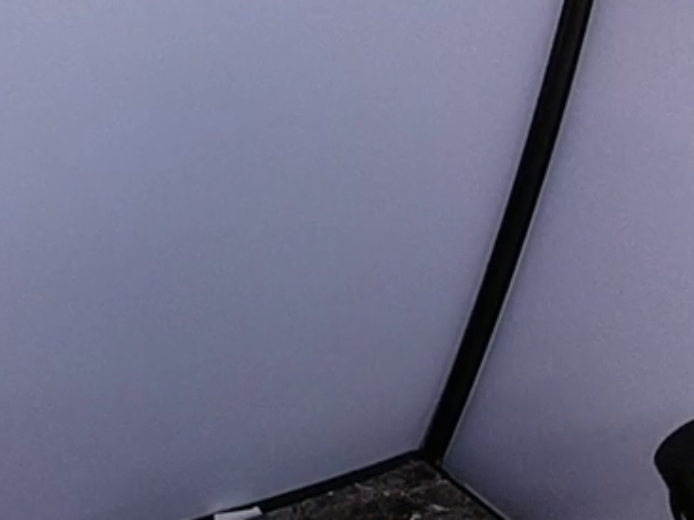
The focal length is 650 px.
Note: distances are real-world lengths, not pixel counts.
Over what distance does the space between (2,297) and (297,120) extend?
1.028 ft

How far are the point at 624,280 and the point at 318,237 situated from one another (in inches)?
16.15

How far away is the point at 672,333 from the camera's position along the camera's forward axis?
2.449 ft

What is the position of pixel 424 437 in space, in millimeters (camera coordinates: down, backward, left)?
(283, -1008, -125)

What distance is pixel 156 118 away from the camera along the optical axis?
20.11 inches

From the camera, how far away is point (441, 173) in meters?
0.775

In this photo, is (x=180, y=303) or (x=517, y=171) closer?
(x=180, y=303)

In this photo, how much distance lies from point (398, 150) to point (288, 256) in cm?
17.2

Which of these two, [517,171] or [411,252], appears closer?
[411,252]

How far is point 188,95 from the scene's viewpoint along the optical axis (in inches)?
20.56

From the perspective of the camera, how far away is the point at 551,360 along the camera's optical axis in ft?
2.890

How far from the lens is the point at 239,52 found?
53.7 cm

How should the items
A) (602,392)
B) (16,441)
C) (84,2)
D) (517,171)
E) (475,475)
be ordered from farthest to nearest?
1. (475,475)
2. (517,171)
3. (602,392)
4. (16,441)
5. (84,2)

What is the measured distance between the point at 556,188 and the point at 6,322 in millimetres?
705

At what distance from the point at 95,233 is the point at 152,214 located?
54 millimetres

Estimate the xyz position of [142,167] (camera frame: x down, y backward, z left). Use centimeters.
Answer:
(-7.8, -52.2, 17.0)

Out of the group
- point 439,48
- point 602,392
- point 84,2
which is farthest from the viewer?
point 602,392

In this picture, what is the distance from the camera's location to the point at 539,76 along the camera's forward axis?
837 mm

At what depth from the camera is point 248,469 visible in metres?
0.759

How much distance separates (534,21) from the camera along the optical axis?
0.787 metres

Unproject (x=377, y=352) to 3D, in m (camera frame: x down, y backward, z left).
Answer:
(0.119, -0.830, -0.039)

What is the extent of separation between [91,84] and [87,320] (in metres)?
0.208

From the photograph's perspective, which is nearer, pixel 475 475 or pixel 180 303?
pixel 180 303
